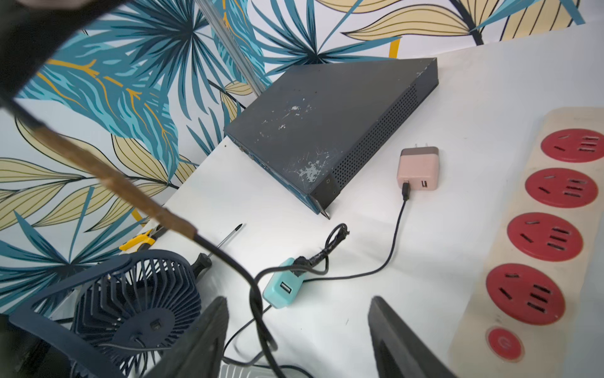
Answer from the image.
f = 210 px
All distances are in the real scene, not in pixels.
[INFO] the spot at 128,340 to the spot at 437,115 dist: 48.2 centimetres.
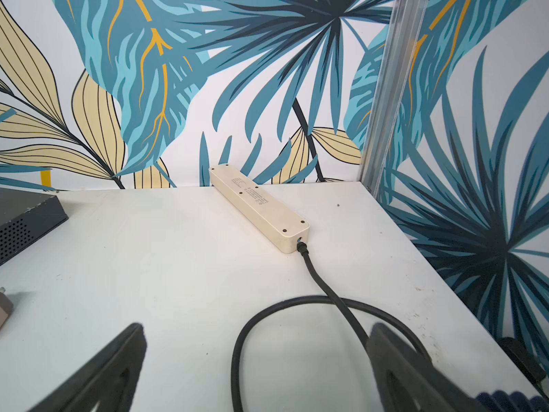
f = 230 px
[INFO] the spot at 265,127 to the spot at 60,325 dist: 40.6 centimetres.
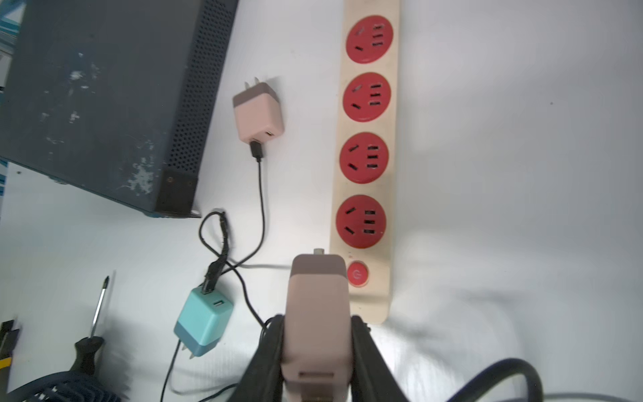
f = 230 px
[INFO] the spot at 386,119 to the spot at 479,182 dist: 8.2 centimetres.
